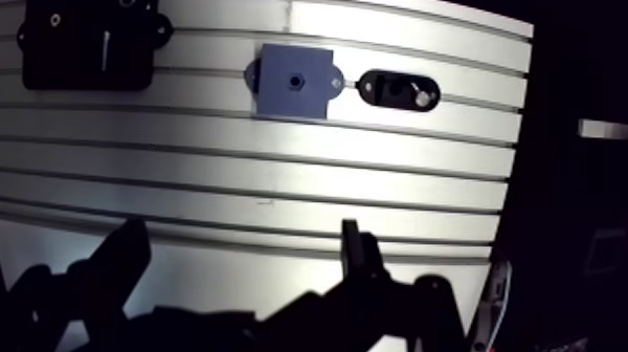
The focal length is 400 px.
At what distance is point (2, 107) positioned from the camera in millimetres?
461

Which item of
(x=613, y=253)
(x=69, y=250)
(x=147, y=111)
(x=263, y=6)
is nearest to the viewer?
(x=263, y=6)

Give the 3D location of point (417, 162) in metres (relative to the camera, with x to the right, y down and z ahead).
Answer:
(0.134, -0.017, 0.511)

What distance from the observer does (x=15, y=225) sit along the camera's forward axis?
19.50 inches

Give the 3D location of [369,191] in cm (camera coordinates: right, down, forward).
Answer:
(7.3, 2.0, 51.9)

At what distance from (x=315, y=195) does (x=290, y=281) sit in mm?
125

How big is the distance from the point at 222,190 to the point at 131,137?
0.463 ft

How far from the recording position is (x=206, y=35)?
45.9 cm

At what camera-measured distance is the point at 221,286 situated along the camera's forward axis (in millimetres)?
537

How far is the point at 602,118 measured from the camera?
146.4 cm

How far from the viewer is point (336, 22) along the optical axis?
1.501 ft

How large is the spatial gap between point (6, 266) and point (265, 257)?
0.45m

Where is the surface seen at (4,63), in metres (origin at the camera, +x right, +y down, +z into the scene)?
(-0.451, -0.167, 0.440)

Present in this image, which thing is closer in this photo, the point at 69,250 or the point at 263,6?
the point at 263,6

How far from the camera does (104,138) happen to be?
483mm

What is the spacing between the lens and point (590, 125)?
58.28 inches

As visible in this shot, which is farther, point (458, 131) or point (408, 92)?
point (458, 131)

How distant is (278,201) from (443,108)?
244 millimetres

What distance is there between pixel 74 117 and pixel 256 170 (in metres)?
0.27

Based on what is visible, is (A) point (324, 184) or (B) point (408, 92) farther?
(A) point (324, 184)

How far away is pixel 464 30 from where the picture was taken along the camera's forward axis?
465 millimetres

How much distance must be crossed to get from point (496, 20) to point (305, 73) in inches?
10.81

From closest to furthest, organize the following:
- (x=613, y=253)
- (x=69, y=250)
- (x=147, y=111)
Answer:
(x=147, y=111) < (x=69, y=250) < (x=613, y=253)
